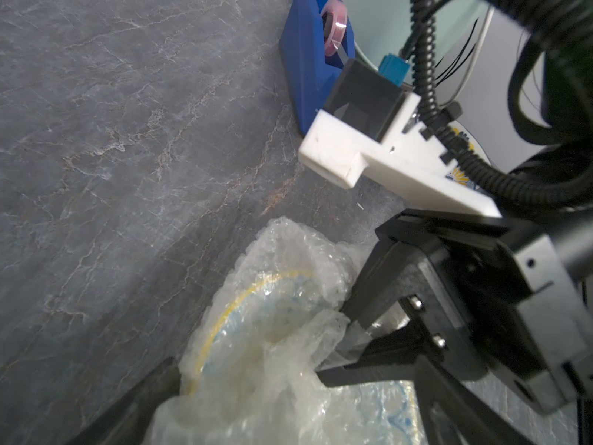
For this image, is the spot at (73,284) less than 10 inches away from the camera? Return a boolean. True
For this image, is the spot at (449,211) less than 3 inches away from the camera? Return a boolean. False
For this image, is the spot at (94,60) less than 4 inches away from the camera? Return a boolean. False
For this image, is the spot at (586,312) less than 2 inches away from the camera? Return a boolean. False
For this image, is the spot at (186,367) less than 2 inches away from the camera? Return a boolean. False
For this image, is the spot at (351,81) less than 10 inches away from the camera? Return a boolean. True
